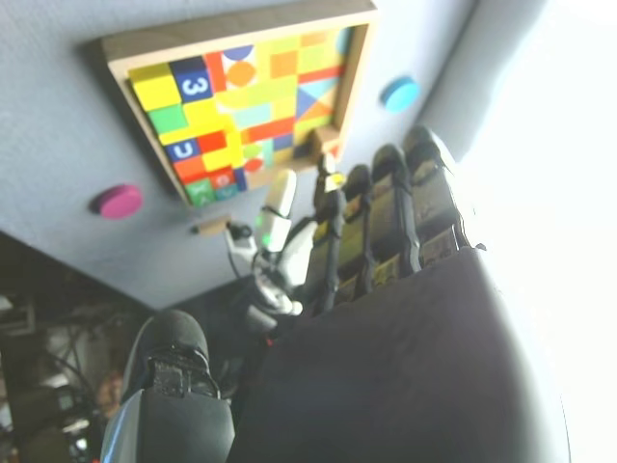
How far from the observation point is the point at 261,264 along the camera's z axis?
1.376ft

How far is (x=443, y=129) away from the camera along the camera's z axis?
61.6 cm
